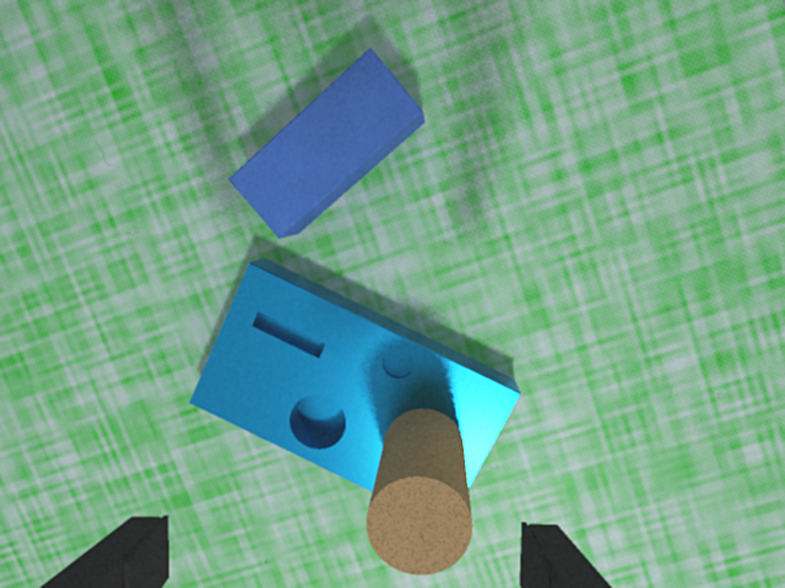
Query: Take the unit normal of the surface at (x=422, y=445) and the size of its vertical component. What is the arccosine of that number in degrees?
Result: 90
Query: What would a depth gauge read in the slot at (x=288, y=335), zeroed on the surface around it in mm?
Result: 9
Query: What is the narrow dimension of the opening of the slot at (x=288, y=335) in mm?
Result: 8
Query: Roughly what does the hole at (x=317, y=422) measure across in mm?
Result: 27
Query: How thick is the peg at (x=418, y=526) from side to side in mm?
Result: 38
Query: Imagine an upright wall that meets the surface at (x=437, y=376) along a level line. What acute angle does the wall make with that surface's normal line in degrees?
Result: 0
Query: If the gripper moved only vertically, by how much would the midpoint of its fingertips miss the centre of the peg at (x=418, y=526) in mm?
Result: 32
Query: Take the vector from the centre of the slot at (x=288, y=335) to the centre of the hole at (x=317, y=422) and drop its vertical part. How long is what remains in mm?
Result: 44
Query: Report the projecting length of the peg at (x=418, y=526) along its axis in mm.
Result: 68
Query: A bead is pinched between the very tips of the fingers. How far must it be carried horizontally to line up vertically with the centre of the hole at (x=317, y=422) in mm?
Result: 37
